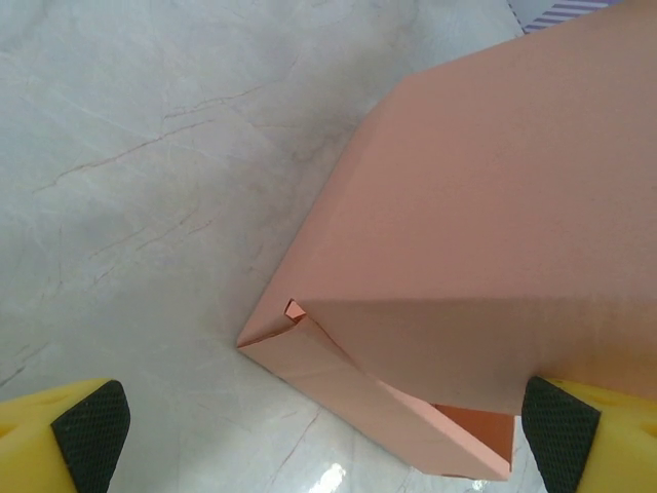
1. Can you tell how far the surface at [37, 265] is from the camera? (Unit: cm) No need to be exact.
~11 cm
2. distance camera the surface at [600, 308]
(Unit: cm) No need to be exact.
~7 cm
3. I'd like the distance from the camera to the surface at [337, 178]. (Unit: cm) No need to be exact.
~17 cm
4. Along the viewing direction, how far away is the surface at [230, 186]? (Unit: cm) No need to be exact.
~16 cm
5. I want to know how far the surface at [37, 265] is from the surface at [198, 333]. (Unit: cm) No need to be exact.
~5 cm
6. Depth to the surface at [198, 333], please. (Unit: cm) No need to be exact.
~14 cm
